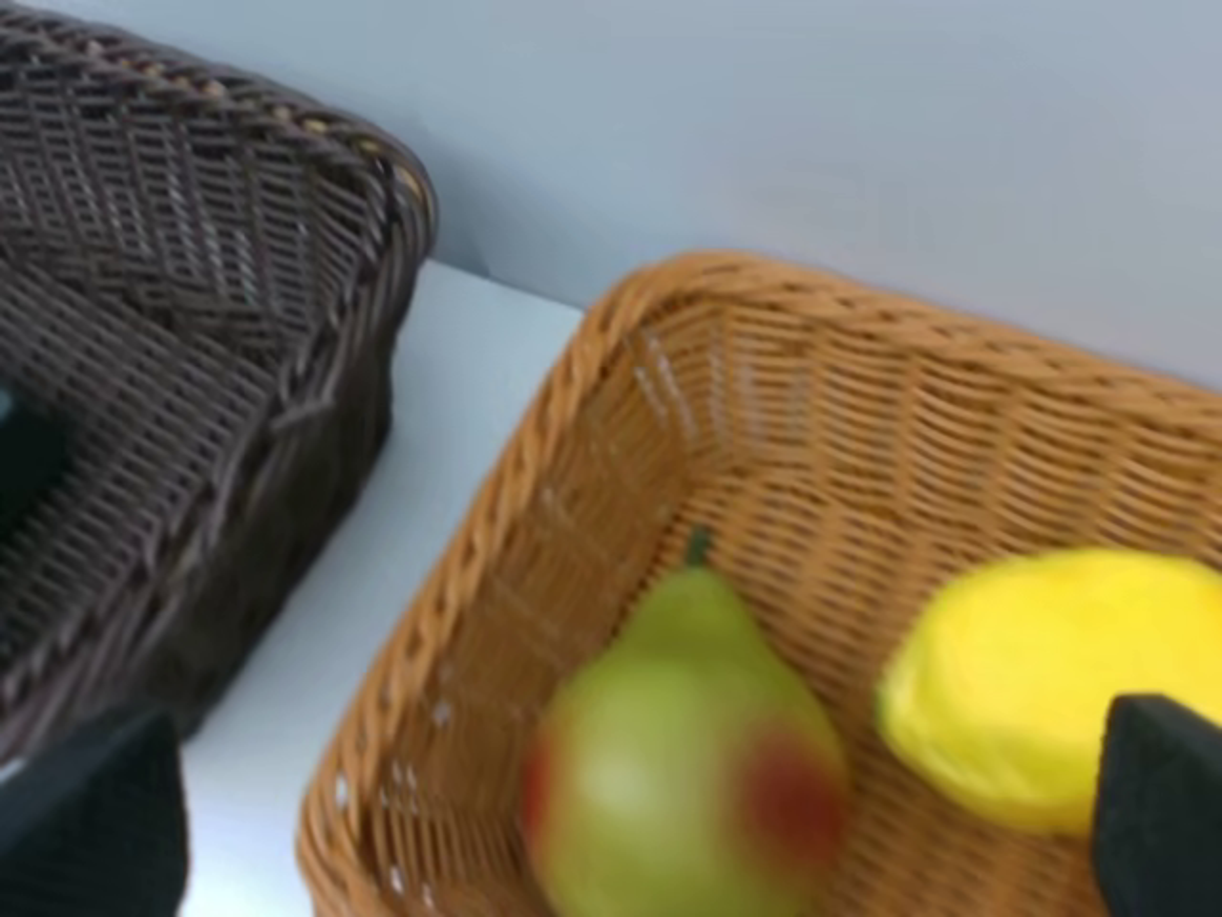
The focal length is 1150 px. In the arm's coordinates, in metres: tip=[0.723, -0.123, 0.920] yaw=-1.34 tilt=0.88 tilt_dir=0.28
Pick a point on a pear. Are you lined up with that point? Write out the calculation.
Pear: pixel (688, 747)
Spot straight below the gripper: (670, 909)
Offset right in the picture ≈ 0.005 m
Offset up in the picture ≈ 0.029 m
Picture right, in the arm's axes = (cos(yaw), sin(yaw)) = (cos(-1.34), sin(-1.34)) = (0.229, -0.973)
Picture up, in the arm's axes = (-sin(yaw), cos(yaw)) = (0.973, 0.229)
Move = offset right * picture right + offset up * picture up = 0.005 * (0.229, -0.973) + 0.029 * (0.973, 0.229) = (0.029, 0.002) m
Target = tip + move = (0.723, -0.123) + (0.029, 0.002) = (0.752, -0.121) m
Length of the move = sqrt(0.029^2 + 0.002^2) = 0.029 m
Lined up (within 0.02 m)? 0.029 >= 0.02, so no
